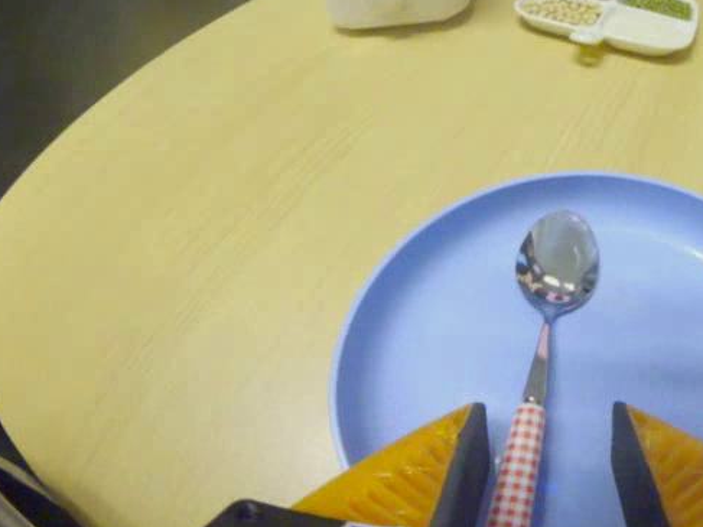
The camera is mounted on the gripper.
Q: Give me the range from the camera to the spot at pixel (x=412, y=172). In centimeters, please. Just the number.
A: 27.6
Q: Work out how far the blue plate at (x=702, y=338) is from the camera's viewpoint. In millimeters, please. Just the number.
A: 160
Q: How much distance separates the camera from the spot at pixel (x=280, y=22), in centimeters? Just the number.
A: 44.2
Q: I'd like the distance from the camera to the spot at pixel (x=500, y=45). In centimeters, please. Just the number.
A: 33.2
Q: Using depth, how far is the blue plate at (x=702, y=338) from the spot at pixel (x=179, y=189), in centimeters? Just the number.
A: 33.6
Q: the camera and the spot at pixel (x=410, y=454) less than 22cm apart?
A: Yep.
